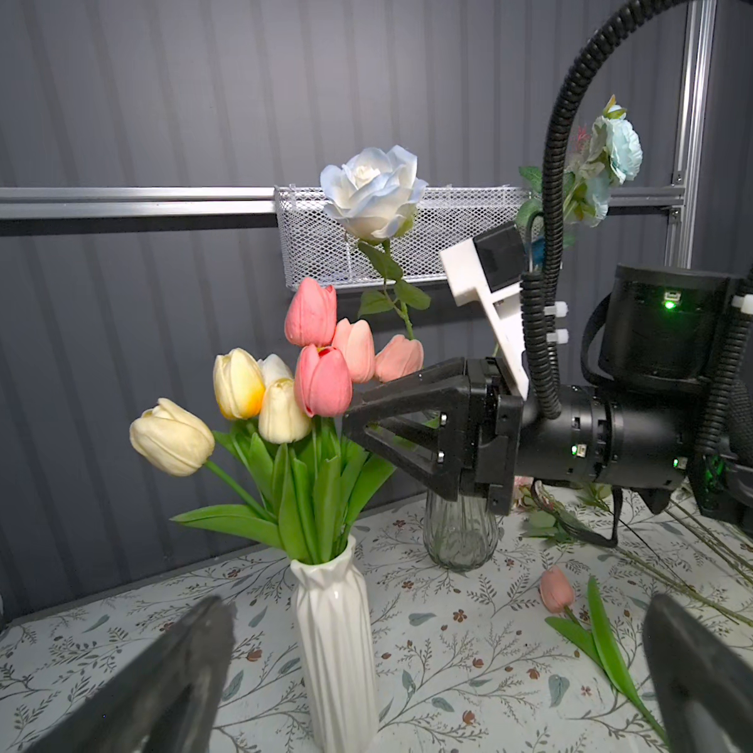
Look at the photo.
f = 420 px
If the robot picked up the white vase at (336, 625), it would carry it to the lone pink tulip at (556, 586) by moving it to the right in the frame.
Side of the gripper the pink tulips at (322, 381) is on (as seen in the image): left
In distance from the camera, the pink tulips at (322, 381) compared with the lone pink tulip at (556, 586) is closer.
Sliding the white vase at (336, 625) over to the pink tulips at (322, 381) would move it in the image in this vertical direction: up.
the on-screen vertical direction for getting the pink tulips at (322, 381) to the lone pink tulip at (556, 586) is down
